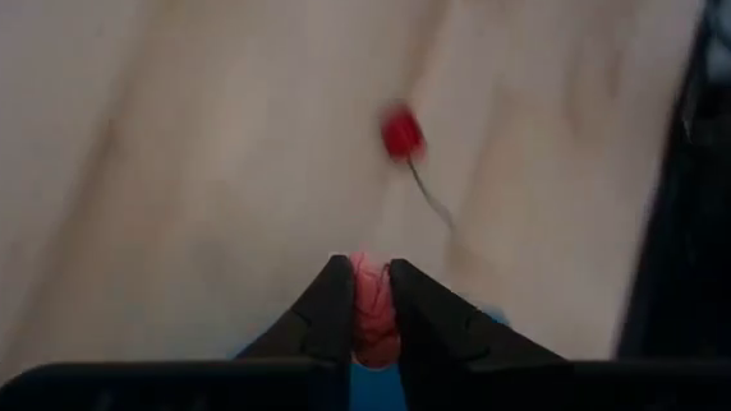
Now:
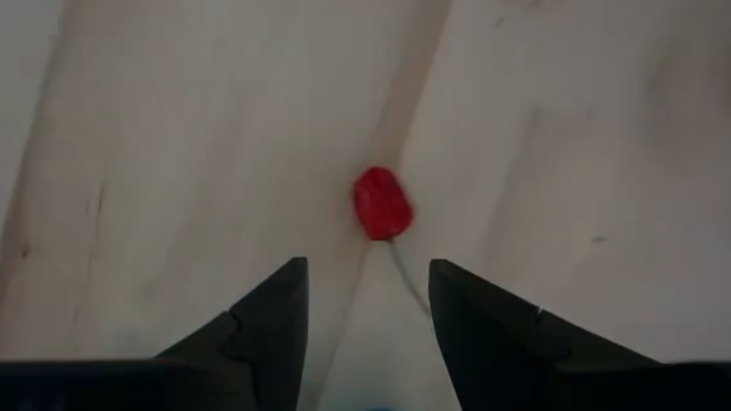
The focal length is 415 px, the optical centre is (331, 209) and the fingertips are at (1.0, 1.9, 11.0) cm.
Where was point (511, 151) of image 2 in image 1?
[485, 108]
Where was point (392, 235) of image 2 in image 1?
[410, 155]
